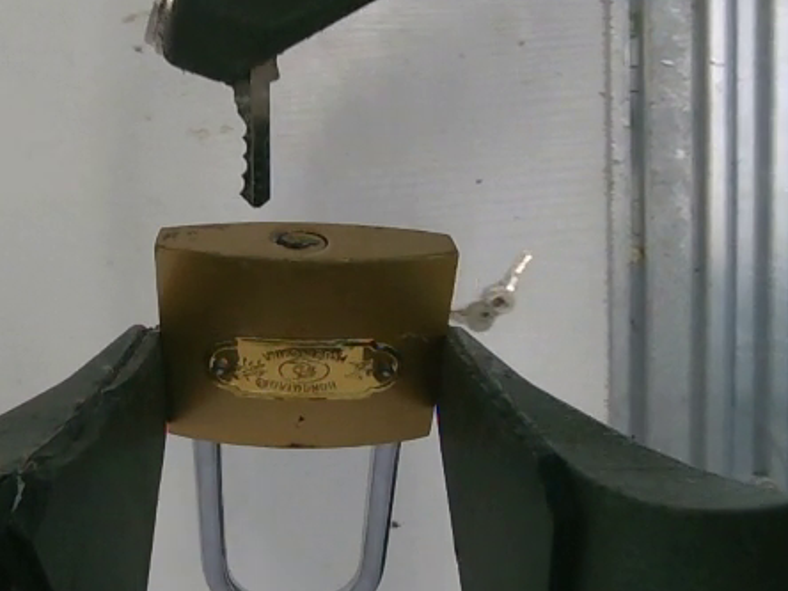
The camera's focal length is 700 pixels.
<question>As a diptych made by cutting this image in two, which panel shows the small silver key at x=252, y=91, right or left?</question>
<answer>left</answer>
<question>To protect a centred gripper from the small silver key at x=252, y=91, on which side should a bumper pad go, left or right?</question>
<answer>left</answer>
